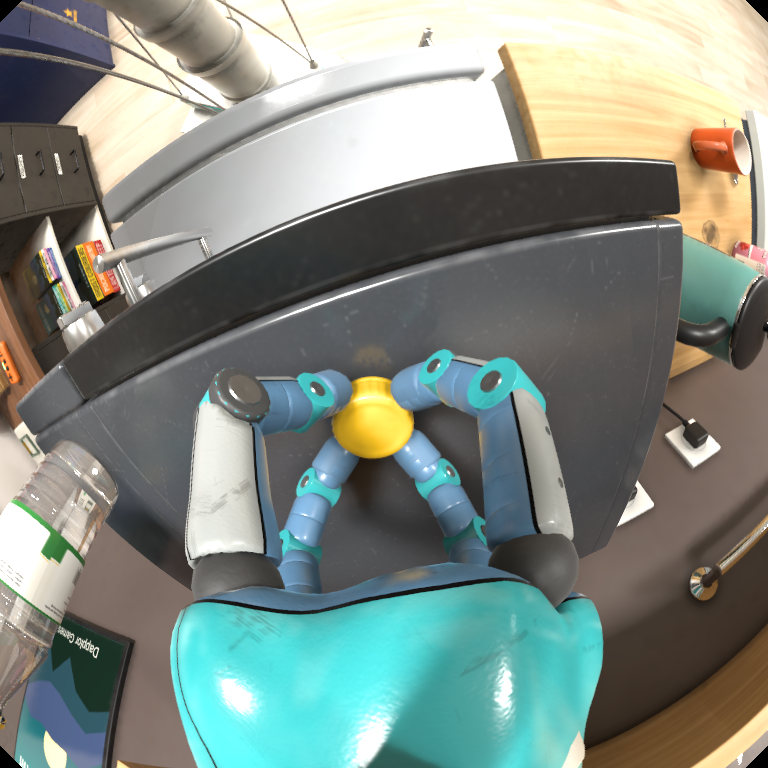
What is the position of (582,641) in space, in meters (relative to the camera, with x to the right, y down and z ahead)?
(0.032, 0.042, 0.032)

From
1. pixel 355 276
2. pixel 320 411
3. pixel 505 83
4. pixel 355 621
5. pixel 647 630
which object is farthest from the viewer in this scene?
pixel 505 83

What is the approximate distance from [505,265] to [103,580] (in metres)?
0.944

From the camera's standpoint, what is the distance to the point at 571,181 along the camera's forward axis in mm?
92

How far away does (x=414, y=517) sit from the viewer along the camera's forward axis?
183 millimetres

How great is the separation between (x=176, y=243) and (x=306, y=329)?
0.198m

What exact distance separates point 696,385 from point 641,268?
24.32 inches

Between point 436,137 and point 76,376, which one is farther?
point 436,137

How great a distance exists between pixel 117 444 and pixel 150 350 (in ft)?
0.265

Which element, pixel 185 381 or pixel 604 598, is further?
pixel 604 598

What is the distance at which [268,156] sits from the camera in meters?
0.284

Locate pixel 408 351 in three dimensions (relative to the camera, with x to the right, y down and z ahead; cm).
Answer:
(1.0, -1.3, 12.5)

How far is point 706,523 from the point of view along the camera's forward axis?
0.244 metres

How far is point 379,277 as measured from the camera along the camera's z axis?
4.41 inches

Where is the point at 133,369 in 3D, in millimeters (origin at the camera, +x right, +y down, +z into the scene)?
(-123, -7, 122)

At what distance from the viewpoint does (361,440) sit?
11.9cm

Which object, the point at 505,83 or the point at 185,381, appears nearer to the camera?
the point at 185,381

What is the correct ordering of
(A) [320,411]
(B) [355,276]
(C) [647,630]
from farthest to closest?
(C) [647,630] → (B) [355,276] → (A) [320,411]

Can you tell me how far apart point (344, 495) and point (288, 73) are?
1.103 m

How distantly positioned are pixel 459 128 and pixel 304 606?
41.9 cm

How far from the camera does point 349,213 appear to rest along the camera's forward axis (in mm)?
98

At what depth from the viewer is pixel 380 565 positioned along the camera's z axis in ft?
0.706

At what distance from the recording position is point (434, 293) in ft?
0.373
